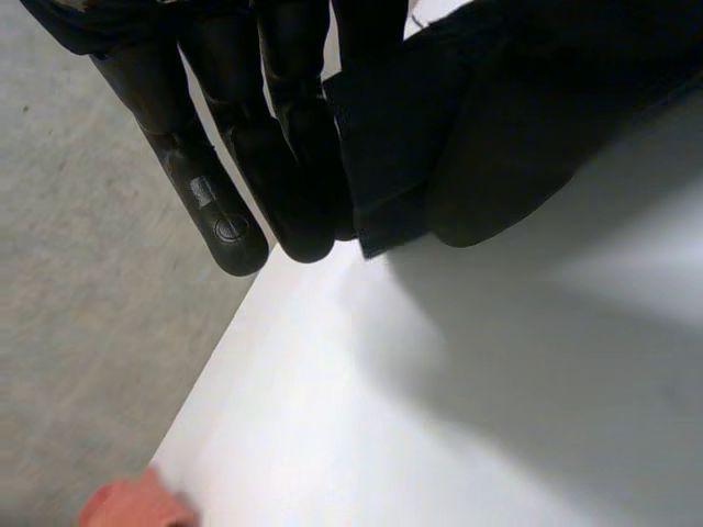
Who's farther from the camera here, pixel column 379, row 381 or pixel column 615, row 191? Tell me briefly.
Pixel column 379, row 381.
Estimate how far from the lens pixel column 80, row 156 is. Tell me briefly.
Maybe 0.497 metres.
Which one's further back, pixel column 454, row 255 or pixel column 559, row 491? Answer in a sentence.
Pixel column 454, row 255 sits farther back.
